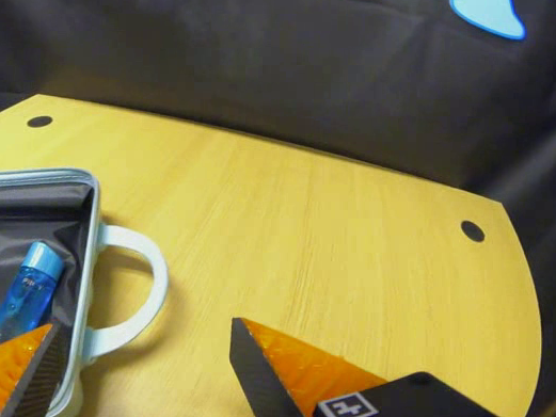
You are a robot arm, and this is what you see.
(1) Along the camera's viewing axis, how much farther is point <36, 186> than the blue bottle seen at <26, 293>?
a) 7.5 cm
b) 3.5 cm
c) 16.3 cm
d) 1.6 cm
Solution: a)
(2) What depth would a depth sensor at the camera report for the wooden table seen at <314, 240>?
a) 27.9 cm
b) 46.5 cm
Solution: b)
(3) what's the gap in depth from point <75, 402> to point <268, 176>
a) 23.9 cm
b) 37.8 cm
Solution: b)
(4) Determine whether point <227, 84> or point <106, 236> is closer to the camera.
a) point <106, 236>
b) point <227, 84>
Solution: a)
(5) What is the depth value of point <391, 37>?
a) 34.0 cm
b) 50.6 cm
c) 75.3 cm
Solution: b)
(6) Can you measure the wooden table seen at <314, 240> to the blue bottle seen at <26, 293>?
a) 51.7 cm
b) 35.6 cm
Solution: b)
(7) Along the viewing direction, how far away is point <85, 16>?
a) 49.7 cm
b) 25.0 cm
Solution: a)
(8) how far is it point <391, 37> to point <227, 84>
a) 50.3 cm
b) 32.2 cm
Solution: b)
